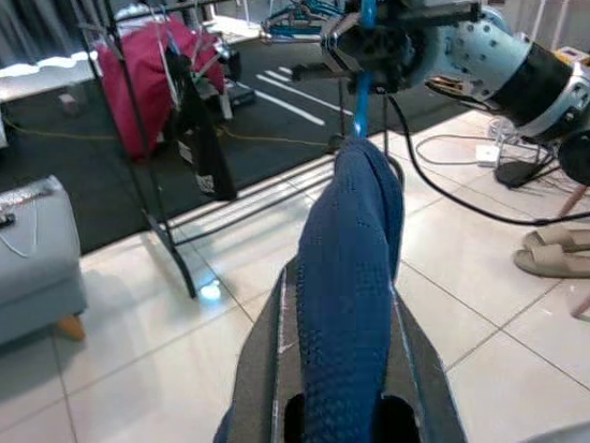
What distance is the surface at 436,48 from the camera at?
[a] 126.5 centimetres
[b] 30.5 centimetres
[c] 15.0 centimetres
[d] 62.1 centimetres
[b] 30.5 centimetres
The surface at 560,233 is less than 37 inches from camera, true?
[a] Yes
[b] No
[b] No
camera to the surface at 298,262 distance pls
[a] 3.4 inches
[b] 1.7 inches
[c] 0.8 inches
[a] 3.4 inches
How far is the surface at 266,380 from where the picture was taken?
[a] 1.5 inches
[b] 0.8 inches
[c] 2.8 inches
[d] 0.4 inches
[c] 2.8 inches
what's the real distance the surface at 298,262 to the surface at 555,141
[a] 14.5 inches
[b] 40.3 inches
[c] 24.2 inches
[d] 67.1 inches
[a] 14.5 inches
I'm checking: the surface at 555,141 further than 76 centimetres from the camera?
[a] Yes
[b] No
[b] No
